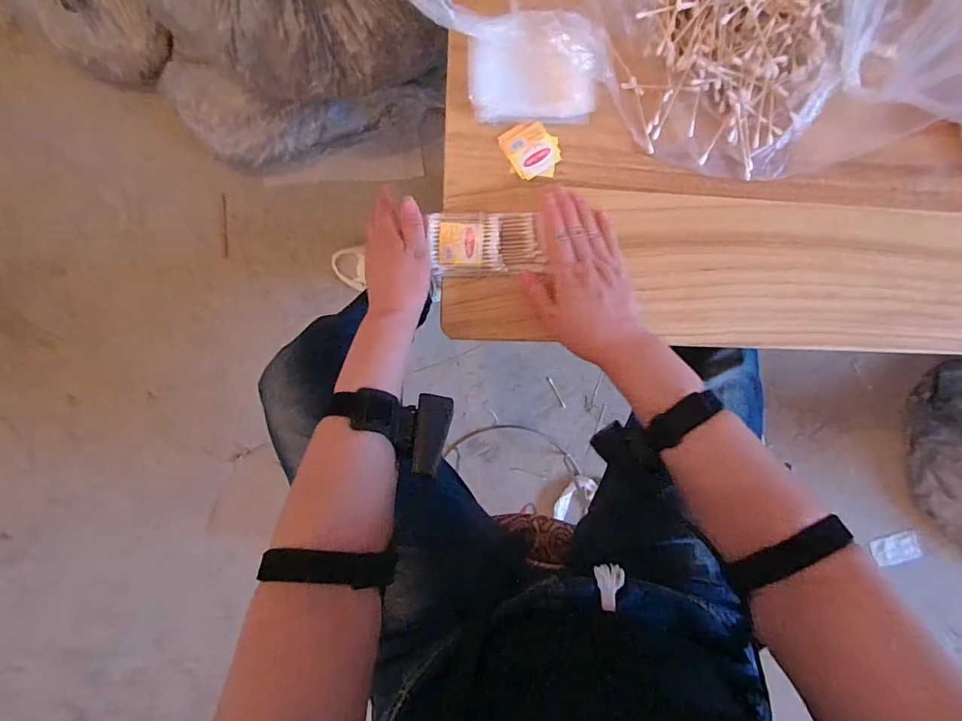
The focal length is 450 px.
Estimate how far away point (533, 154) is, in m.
0.44
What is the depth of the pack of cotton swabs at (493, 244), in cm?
44.4
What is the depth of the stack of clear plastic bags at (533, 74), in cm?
40.6
